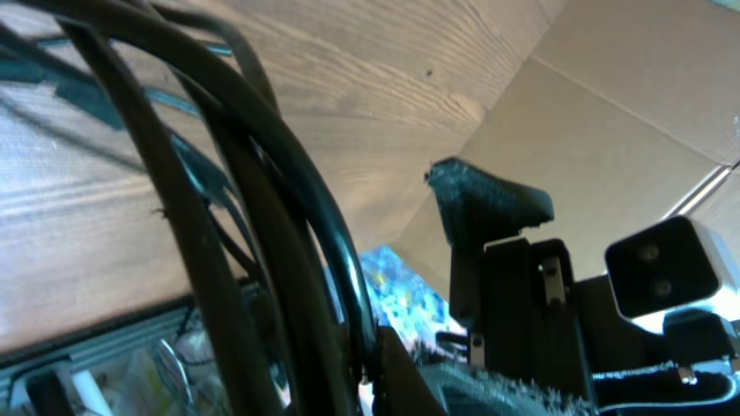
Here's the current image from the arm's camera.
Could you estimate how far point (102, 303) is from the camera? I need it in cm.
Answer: Close to 39.7 centimetres.
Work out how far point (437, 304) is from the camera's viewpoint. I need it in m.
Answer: Around 1.035 metres.
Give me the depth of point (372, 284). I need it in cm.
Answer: Looks like 113.4 centimetres.
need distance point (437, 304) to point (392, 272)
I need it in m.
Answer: Looks like 0.158 metres.
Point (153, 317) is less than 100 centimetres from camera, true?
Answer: Yep.
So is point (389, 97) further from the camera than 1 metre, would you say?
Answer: Nope.
